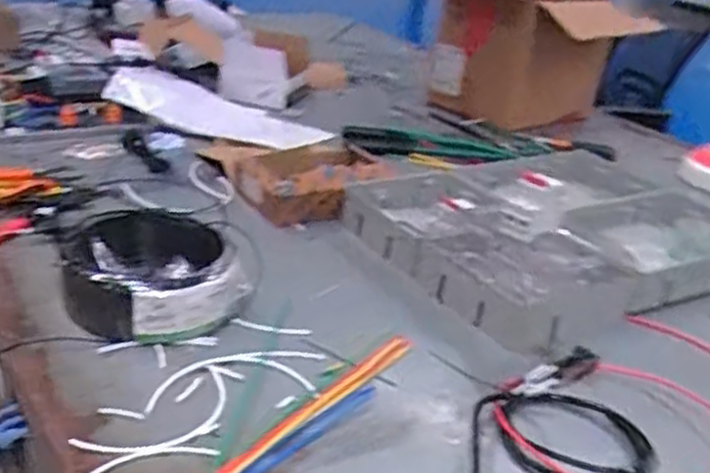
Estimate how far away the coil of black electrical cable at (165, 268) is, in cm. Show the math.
Endpoints: (61, 278), (247, 278)
Actual size ≈ 21.0 cm
Apparent size = 247 - 61 = 186 px
Focal length ≈ 760 px
Distance = focal length · actual size / apparent size = 760 · 21.0 / 186 = 85.8 cm
